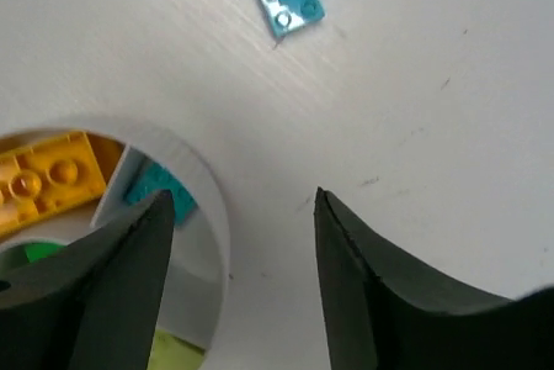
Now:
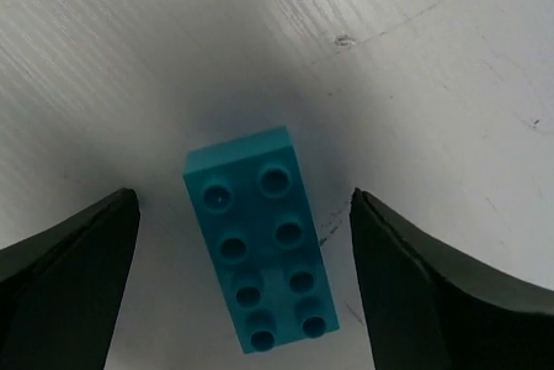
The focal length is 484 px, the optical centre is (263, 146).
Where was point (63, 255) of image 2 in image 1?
on the gripper
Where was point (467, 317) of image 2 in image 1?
on the gripper
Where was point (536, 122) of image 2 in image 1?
out of view
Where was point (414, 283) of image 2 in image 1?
on the gripper
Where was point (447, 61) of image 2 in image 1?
out of view
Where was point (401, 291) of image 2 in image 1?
on the gripper
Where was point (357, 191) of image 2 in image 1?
on the gripper
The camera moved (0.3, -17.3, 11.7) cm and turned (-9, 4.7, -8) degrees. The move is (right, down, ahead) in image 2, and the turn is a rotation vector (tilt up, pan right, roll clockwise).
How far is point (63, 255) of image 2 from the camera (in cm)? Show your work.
Match in image 1: it moves with the camera, so can't triangulate
Depth by eye ≈ 9.6 cm
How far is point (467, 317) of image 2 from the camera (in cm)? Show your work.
Match in image 1: it moves with the camera, so can't triangulate
Depth by eye ≈ 6.8 cm
